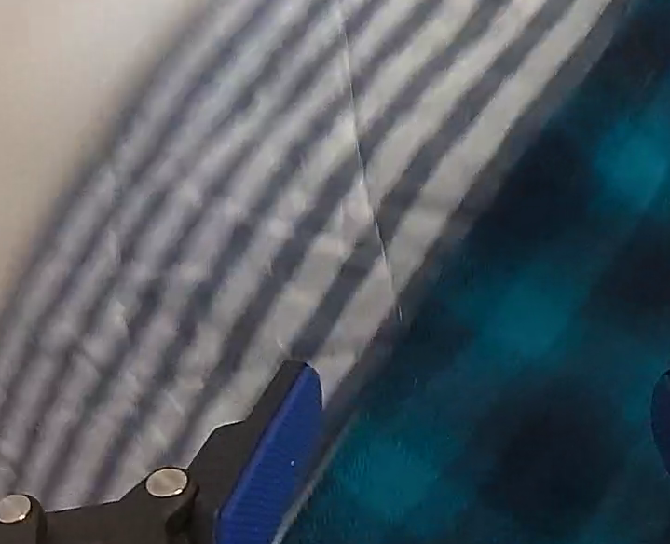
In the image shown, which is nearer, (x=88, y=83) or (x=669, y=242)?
(x=669, y=242)

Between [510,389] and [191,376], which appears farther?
[191,376]

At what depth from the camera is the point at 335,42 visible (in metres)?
0.199

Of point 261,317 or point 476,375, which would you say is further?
point 261,317

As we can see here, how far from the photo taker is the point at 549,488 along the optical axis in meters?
0.135

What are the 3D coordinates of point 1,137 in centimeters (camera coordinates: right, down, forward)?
(-17.6, -6.2, 25.4)

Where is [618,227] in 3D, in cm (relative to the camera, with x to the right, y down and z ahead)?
(7.9, -1.2, 14.6)

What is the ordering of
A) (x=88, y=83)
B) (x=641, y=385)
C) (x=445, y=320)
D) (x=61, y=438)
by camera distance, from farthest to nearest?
(x=88, y=83)
(x=61, y=438)
(x=445, y=320)
(x=641, y=385)

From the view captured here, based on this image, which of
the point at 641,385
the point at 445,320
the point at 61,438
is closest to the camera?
the point at 641,385

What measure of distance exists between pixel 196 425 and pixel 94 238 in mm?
91

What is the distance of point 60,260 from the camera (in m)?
0.232

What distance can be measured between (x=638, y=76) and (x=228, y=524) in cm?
16.4

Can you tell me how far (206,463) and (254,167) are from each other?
129 mm

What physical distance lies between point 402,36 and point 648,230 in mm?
107

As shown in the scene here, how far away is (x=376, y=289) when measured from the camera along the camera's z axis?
0.567 feet

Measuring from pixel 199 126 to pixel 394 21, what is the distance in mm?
83

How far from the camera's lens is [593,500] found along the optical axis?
0.128m

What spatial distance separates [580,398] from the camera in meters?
0.139

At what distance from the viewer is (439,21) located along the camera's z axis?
0.183 meters

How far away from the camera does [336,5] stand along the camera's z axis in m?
0.204

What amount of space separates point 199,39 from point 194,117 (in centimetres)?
4.2

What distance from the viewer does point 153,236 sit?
0.210 metres

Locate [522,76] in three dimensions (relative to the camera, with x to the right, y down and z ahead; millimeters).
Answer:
(58, -62, 168)
